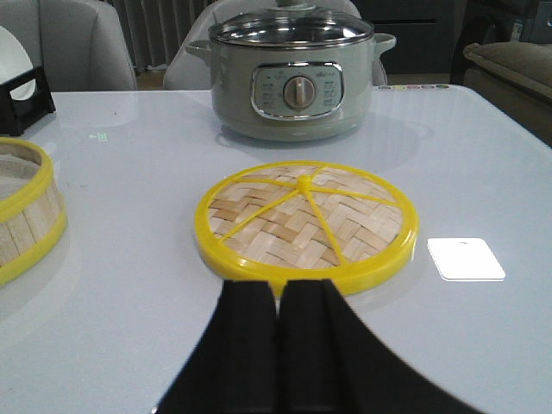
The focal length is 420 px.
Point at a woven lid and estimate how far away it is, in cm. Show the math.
Position in the image: (277, 223)
Opposite edges: (196, 229), (417, 226)
Size in pixels = √((417 - 196)² + (229 - 226)²) = 221 px
True size ≈ 21.0 cm
Depth = focal length × true size / size in pixels = 420 × 21.0 / 221 = 39.9 cm
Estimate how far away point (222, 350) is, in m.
0.083
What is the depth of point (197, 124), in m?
0.703
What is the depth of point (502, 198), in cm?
48.2
